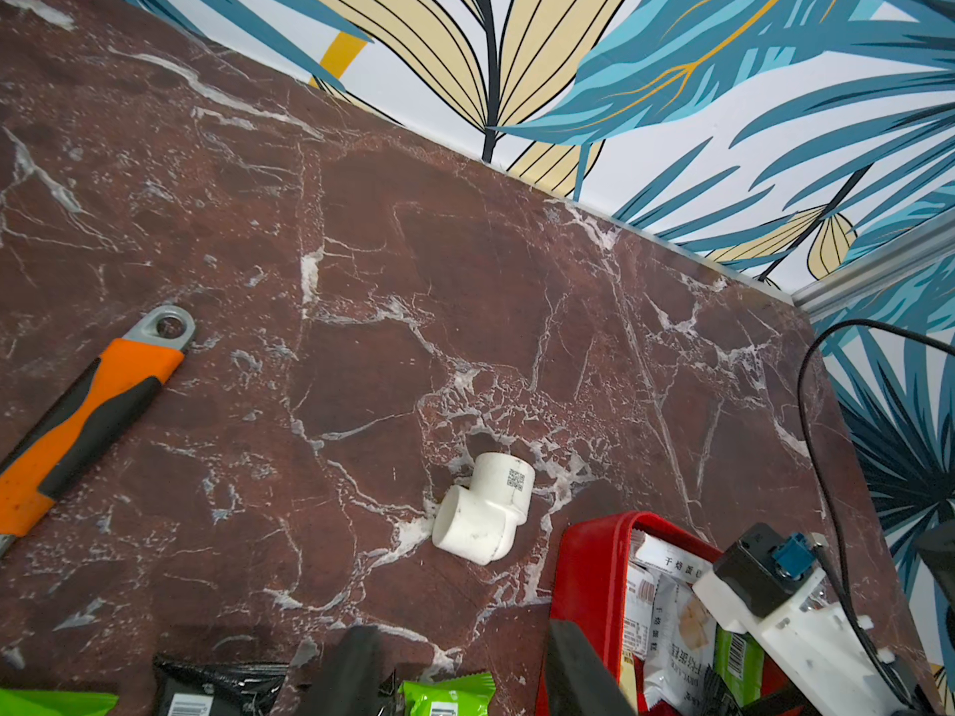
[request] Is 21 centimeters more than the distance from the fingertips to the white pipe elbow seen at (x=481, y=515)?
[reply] yes
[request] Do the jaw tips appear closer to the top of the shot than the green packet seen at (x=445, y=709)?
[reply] yes
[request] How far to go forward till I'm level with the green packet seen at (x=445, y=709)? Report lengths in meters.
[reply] 0.07 meters
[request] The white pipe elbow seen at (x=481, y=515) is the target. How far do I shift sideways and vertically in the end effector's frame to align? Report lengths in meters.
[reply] 0.01 meters right, then 0.08 meters down
